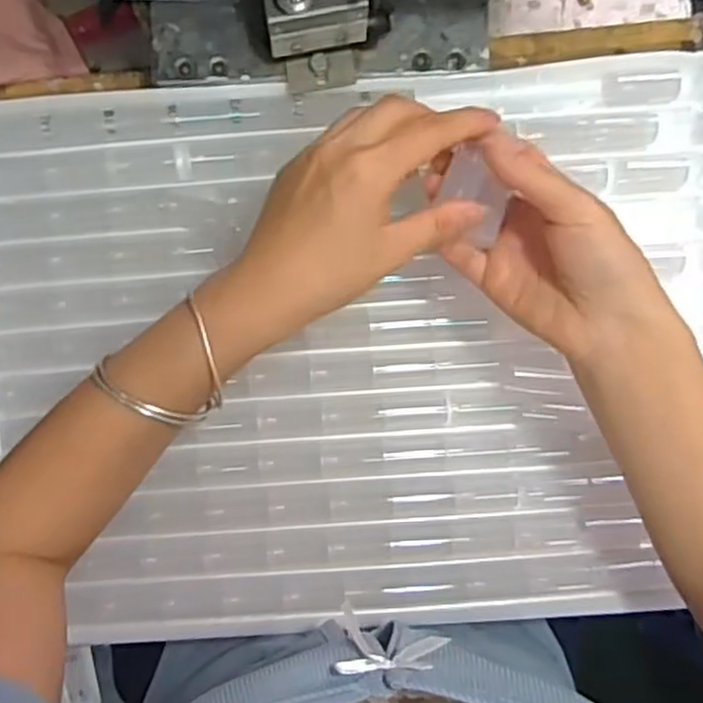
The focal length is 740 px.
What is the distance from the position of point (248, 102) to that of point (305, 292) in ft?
0.573

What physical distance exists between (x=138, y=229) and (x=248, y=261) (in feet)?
0.507

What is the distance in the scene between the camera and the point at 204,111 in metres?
0.448

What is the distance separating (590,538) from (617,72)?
28.2 centimetres

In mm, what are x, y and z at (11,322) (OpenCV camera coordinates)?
(-208, -17, 442)

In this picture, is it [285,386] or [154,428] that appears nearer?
[154,428]

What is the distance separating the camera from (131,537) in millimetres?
434

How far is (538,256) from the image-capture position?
375 millimetres

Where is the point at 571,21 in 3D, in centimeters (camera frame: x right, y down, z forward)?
(15.7, -23.5, 57.0)

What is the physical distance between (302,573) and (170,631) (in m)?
0.090

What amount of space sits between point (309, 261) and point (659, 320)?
6.32 inches

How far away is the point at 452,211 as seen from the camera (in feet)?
1.163

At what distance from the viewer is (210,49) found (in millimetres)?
452

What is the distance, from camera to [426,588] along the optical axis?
1.478ft

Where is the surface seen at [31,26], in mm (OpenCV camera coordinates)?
(-226, -228, 528)

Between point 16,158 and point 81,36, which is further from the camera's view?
point 81,36

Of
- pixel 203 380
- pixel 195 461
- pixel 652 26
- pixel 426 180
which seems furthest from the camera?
pixel 652 26

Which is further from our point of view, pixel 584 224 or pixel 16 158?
pixel 16 158

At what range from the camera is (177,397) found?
1.095 ft

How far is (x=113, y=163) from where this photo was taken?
0.456 meters

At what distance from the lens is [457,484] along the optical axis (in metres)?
0.455

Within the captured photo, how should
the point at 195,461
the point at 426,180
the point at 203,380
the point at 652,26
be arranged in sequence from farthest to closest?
the point at 652,26, the point at 195,461, the point at 426,180, the point at 203,380

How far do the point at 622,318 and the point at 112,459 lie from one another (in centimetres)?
24.3
